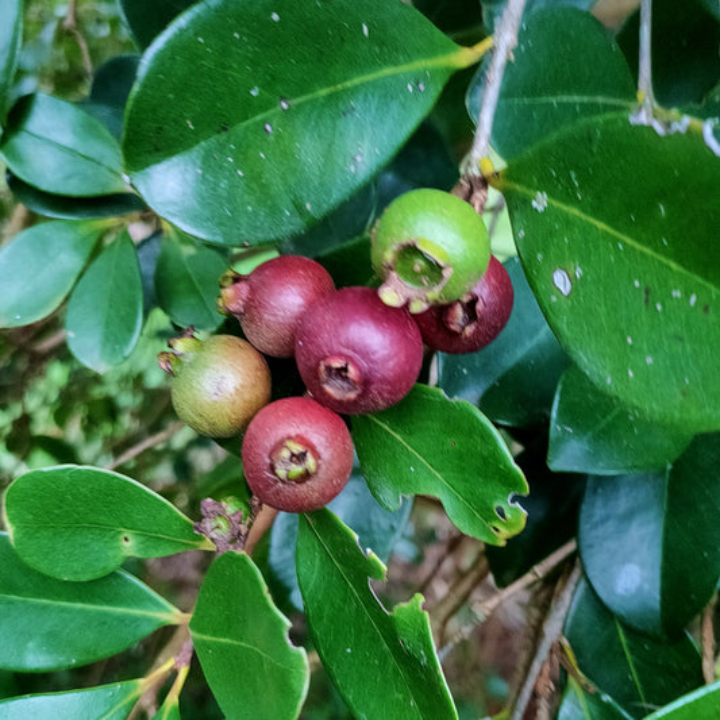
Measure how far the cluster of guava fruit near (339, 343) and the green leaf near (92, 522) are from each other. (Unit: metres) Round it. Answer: 0.09 m
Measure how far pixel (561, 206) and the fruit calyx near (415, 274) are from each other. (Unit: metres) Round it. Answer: 0.04 m
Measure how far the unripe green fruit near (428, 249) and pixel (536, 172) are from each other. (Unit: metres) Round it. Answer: 0.03 m
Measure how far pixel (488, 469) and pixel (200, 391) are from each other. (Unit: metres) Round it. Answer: 0.06 m
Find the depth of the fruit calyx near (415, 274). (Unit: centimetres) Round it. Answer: 18 cm
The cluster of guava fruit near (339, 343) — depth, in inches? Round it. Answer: 7 in
